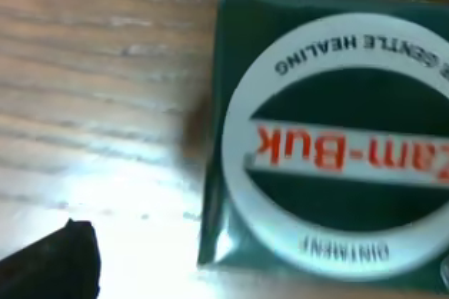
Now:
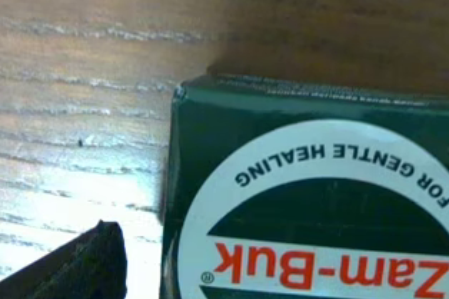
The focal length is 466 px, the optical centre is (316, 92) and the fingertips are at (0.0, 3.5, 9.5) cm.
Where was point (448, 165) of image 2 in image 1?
out of view
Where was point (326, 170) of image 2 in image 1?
[358, 60]
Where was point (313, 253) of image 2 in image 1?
[345, 136]
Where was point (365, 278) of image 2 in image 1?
[391, 160]
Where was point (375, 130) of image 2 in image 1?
[402, 23]
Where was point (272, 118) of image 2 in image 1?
[308, 11]
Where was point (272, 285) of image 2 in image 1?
[307, 166]
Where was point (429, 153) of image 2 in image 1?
out of view
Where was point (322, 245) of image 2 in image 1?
[352, 128]
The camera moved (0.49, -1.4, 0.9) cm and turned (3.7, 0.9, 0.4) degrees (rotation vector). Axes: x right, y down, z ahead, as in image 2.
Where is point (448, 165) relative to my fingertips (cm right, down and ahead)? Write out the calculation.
Same point in image 1: out of view, so can't triangulate
Estimated depth ≈ 8.2 cm
Right of the camera = (x − centre x) × depth / focal length = (448 − 316) × 8.2 / 466 = 2.3 cm
Down from the camera = (y − centre y) × depth / focal length = (165 − 92) × 8.2 / 466 = 1.3 cm
Offset = (right, down, depth) − fingertips = (2.3, 1.3, 8.2) − (0.0, 3.5, 9.5) = (2.3, -2.2, -1.3) cm
Is that point where the fingertips would close? no
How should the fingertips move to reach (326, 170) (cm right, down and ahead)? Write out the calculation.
Same point in image 1: (358, 60)
Lens distortion: small
Corrected for the turn = (358, 60) rotated by (-3.7, -0.9, -0.4) degrees = (350, 90)
Shift in y = 90 − 170 = -80 px
Pixels from centre = 90 − 92 = -2 px
Depth = (focal length × move down − pixels from centre × move ahead) / shift = (466 × (-1.4) − (-2) × 0.9) / (-80) = (-652.4 − (-1.8)) / (-80) = -650.6 / (-80) = 8.1 cm
Right of the camera = (x − centre x) × depth / focal length = (326 − 316) × 8.1 / 466 = 0.2 cm
Down from the camera = (y − centre y) × depth / focal length = (170 − 92) × 8.1 / 466 = 1.4 cm
Offset = (right, down, depth) − fingertips = (0.2, 1.4, 8.1) − (0.0, 3.5, 9.5) = (0.2, -2.1, -1.4) cm
Is that point where the fingertips would close? no
